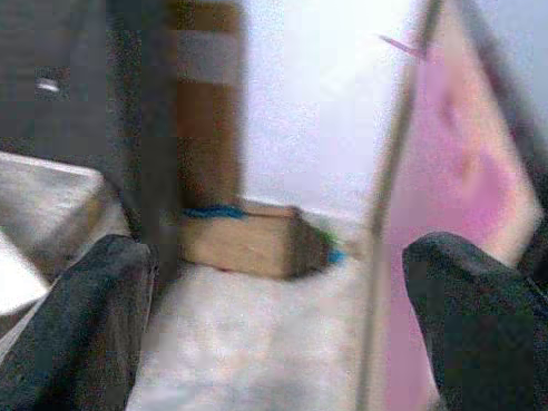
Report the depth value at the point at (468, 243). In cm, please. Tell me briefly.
The camera is separated from the point at (468, 243) by 9.7cm.
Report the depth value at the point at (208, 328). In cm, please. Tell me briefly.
The camera is separated from the point at (208, 328) by 103.8cm.
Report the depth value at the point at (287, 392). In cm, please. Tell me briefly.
The camera is separated from the point at (287, 392) by 93.3cm.
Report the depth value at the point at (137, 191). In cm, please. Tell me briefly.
The camera is separated from the point at (137, 191) by 86.7cm.
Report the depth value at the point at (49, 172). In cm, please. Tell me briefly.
The camera is separated from the point at (49, 172) by 84.5cm.
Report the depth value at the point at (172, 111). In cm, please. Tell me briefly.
The camera is separated from the point at (172, 111) by 92.7cm.
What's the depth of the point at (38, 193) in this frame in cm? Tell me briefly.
The point at (38, 193) is at a depth of 79.2cm.
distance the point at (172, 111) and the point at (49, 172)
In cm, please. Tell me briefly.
From the point at (172, 111) to the point at (49, 172) it is 26.6cm.
